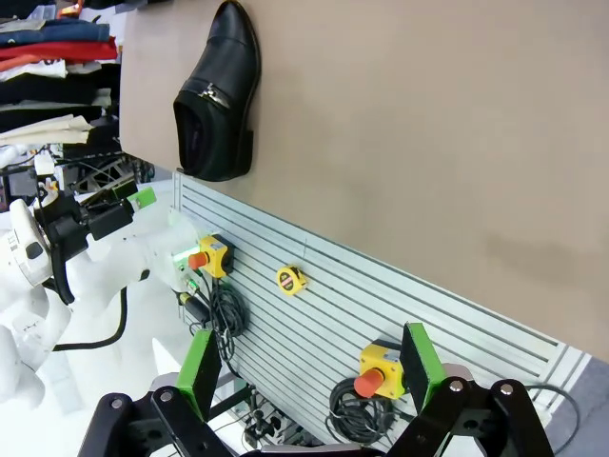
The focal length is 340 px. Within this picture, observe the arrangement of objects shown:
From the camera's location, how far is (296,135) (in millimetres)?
435

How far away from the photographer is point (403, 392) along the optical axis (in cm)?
52.7

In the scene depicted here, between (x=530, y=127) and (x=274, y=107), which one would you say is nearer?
(x=530, y=127)

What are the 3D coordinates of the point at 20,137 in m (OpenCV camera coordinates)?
(-1.381, -0.472, 1.227)

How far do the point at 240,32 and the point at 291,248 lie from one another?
42.0cm

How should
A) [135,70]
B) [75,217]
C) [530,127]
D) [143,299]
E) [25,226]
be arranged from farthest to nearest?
1. [143,299]
2. [135,70]
3. [75,217]
4. [25,226]
5. [530,127]

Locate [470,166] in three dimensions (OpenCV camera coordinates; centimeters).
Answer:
(15.9, -6.5, 29.9)

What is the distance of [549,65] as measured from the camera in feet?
0.724

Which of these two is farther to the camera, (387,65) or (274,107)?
(274,107)

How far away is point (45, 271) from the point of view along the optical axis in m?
0.358

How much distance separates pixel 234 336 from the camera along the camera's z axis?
0.877 metres

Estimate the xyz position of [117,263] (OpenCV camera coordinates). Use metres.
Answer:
(-0.452, 0.070, 0.756)

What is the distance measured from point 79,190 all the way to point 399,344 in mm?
3358

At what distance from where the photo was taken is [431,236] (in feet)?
1.132

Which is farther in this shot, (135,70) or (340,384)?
(135,70)

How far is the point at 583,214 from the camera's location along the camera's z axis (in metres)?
0.233

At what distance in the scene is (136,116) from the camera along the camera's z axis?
749 millimetres

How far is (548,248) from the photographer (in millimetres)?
263

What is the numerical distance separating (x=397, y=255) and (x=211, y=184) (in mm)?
362

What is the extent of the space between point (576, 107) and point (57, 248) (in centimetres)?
58.2

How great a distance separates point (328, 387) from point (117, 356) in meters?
1.718

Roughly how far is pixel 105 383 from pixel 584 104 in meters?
2.372

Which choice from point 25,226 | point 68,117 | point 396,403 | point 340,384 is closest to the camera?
point 25,226
